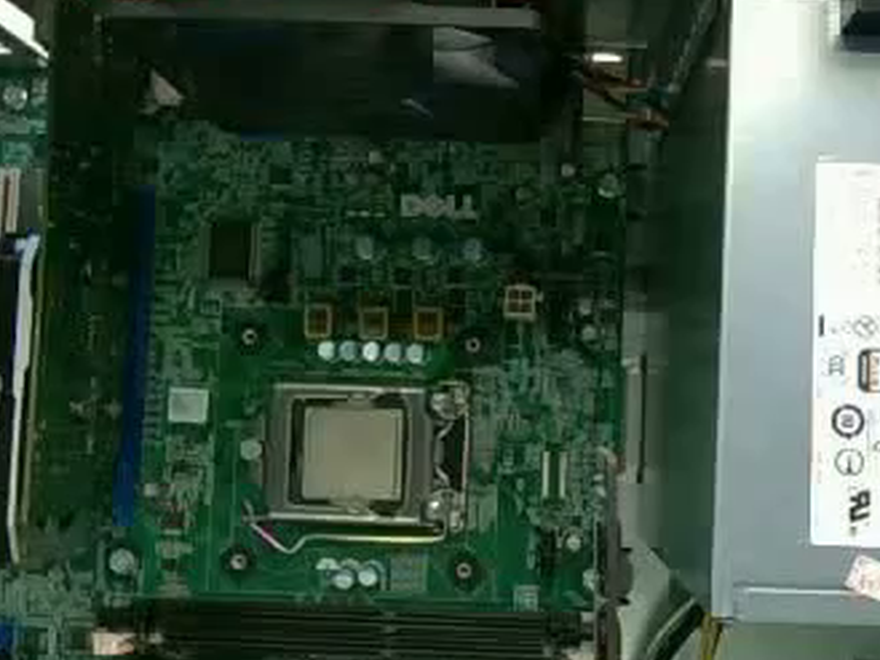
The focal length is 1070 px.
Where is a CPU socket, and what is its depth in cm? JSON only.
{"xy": [359, 455], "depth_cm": 34.8}
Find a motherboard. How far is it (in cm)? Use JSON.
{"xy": [287, 428], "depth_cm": 34.9}
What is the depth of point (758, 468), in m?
0.213
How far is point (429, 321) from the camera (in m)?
0.352
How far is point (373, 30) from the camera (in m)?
0.227
